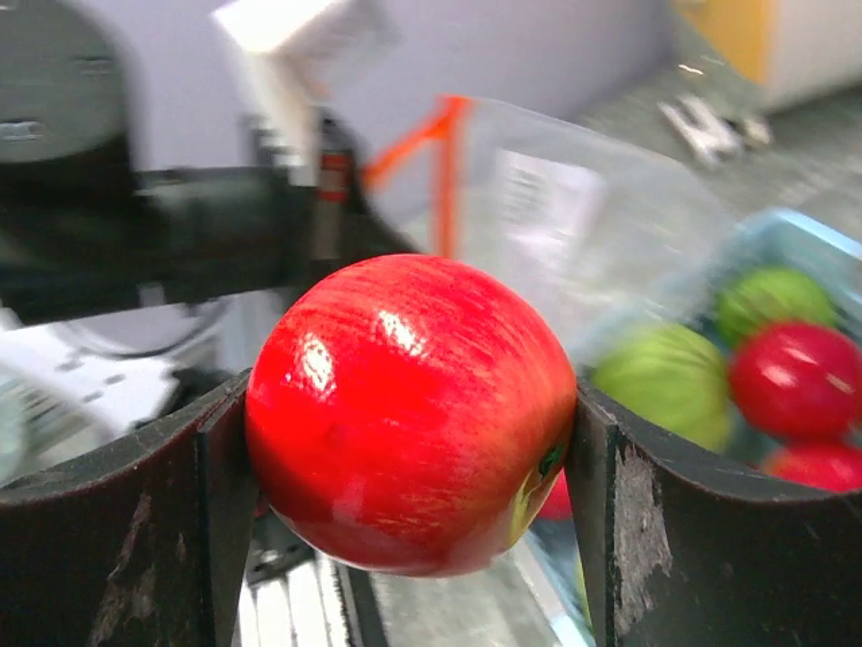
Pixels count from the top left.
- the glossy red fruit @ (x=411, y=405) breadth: 7.0 cm.
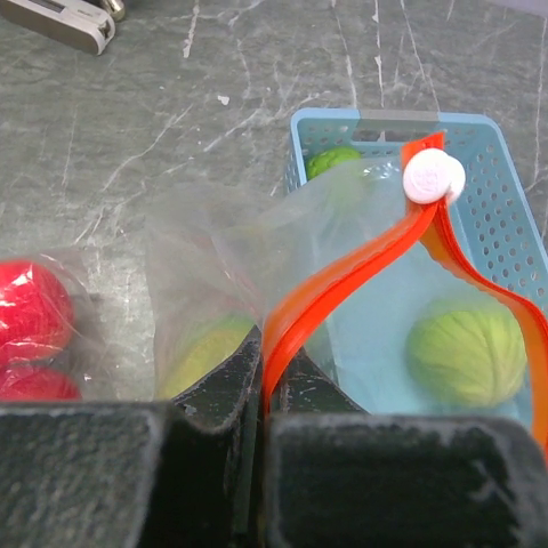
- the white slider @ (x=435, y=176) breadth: 1.8 cm.
